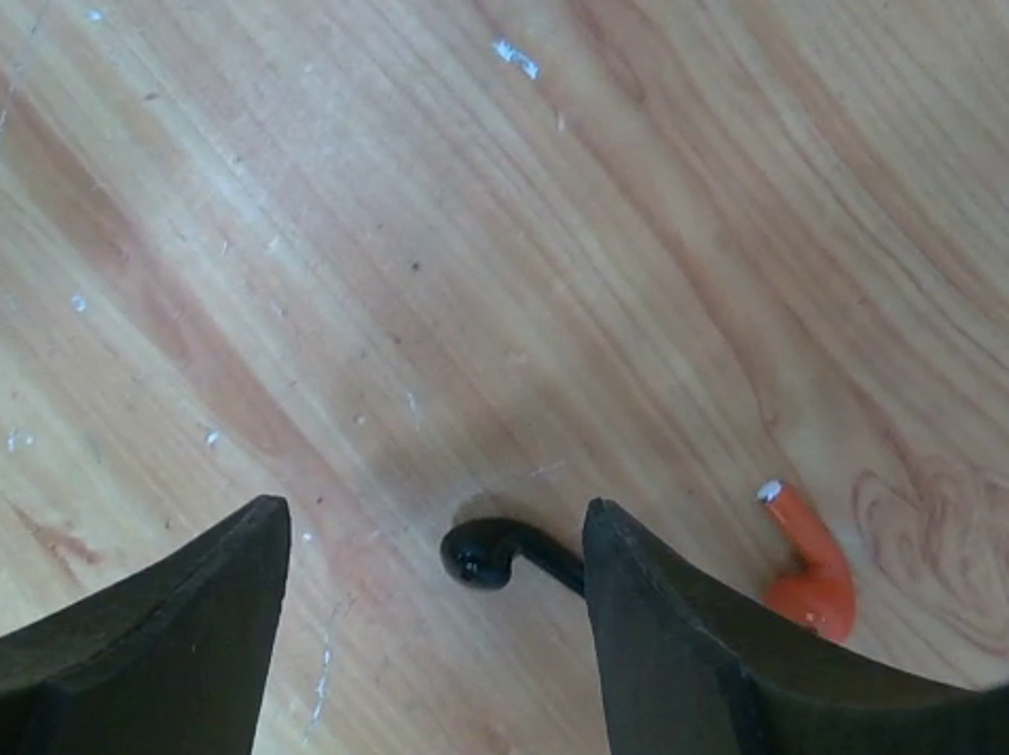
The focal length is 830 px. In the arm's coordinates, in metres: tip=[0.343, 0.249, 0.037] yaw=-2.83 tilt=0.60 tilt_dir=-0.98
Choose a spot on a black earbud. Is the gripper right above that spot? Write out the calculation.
Black earbud: at (479, 550)
Spot straight below the gripper: (457, 480)
Error right in the picture ≈ 0.006 m
Error up in the picture ≈ -0.012 m
Picture right, in the arm's axes = (cos(yaw), sin(yaw)) = (cos(-2.83), sin(-2.83)) = (-0.952, -0.307)
Picture up, in the arm's axes = (-sin(yaw), cos(yaw)) = (0.307, -0.952)
Move = error right × picture right + error up × picture up = 0.006 × (-0.952, -0.307) + (-0.012) × (0.307, -0.952) = (-0.009, 0.010) m
Goal = tip + move = (0.343, 0.249) + (-0.009, 0.010) = (0.334, 0.259) m
Length of the move = √((-0.009)² + 0.010²) = 0.013 m
Lined up (within 0.02 m)? 0.013 < 0.02, so yes
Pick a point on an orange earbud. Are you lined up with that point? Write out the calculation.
Orange earbud: at (817, 597)
Spot straight below the gripper: (457, 480)
Error right in the picture ≈ 0.070 m
Error up in the picture ≈ -0.014 m
Picture right, in the arm's axes = (cos(yaw), sin(yaw)) = (cos(-2.83), sin(-2.83)) = (-0.952, -0.307)
Picture up, in the arm's axes = (-sin(yaw), cos(yaw)) = (0.307, -0.952)
Move = error right × picture right + error up × picture up = 0.070 × (-0.952, -0.307) + (-0.014) × (0.307, -0.952) = (-0.071, -0.008) m
Goal = tip + move = (0.343, 0.249) + (-0.071, -0.008) = (0.272, 0.241) m
Length of the move = √((-0.071)² + (-0.008)²) = 0.071 m
Lined up (within 0.02 m)? 0.071 ≥ 0.02, so no
